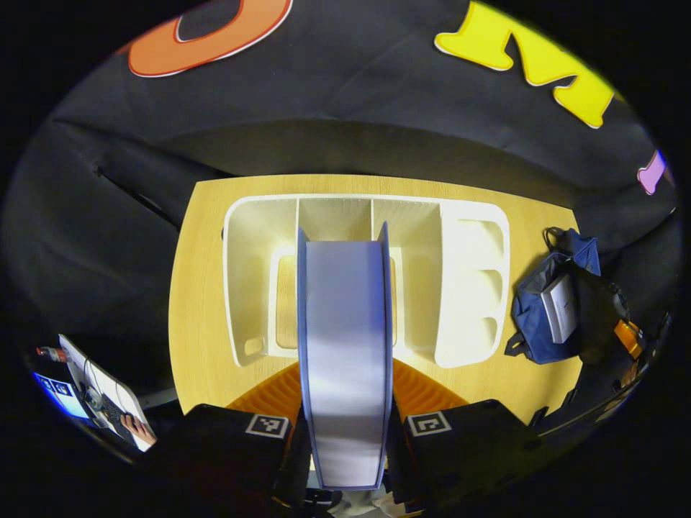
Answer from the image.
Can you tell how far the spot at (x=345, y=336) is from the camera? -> 3.7in.
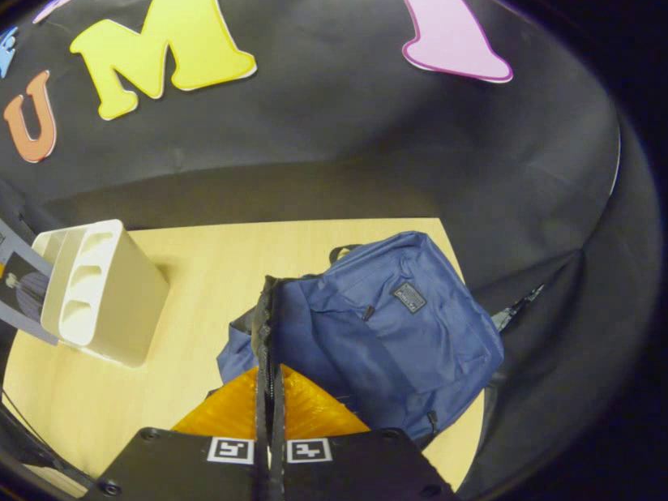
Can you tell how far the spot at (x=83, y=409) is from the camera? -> 9.8in.
